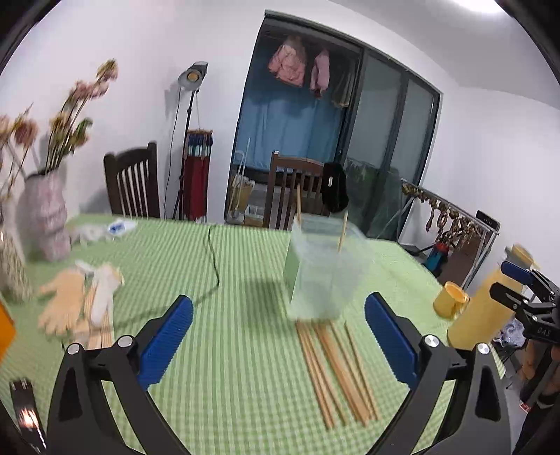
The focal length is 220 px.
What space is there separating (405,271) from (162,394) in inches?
32.00

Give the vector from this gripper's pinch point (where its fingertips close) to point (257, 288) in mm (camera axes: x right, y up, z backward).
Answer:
(-46, -90, -365)

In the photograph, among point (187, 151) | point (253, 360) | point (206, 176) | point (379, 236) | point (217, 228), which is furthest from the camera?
point (379, 236)

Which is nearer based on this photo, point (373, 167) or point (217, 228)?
point (217, 228)

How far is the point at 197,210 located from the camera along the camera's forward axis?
1765 mm

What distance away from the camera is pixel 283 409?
0.822 feet

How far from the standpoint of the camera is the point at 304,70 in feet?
7.202

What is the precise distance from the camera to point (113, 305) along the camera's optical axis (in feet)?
1.070

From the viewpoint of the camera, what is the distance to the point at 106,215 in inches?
24.13

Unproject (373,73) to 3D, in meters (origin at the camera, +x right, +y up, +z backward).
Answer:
(1.050, 1.769, -1.663)

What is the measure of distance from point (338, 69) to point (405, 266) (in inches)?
110.24

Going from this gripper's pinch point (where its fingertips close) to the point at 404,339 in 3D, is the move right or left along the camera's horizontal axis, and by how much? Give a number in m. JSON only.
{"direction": "right", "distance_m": 0.052}

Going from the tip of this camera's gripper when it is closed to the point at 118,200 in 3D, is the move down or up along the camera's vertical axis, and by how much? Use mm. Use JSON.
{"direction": "up", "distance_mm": 166}

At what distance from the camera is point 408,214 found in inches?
100.84

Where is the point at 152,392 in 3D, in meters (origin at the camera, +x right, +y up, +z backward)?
(-0.190, -0.237, -0.219)

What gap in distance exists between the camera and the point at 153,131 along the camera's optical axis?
1189 millimetres

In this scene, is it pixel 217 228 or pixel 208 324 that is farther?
pixel 217 228

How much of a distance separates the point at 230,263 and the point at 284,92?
2.969 m

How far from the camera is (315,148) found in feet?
10.132

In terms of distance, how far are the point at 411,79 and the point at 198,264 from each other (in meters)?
2.894

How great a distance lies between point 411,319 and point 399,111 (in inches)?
95.19

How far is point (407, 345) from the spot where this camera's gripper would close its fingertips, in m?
0.084

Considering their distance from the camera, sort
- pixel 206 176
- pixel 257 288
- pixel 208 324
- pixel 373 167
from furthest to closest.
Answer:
1. pixel 373 167
2. pixel 206 176
3. pixel 257 288
4. pixel 208 324

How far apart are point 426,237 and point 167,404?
3.262 meters

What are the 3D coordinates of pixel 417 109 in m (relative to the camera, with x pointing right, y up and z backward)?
(1.719, 1.551, -1.884)

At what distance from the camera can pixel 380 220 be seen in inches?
102.34
